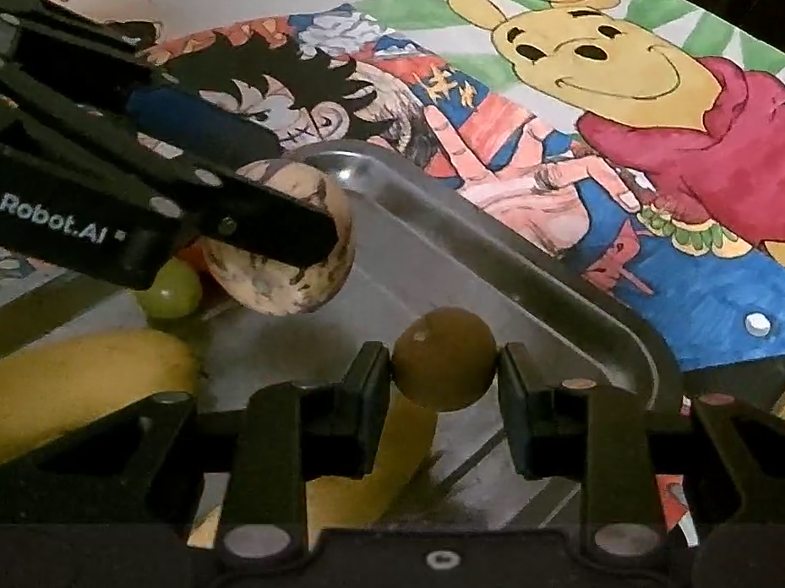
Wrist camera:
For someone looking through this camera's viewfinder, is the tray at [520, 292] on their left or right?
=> right
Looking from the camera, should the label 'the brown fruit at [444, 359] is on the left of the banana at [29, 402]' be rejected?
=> yes
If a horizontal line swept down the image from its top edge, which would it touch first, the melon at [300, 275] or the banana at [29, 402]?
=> the melon
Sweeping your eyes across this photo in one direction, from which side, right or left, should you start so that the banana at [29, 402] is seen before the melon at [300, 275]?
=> left
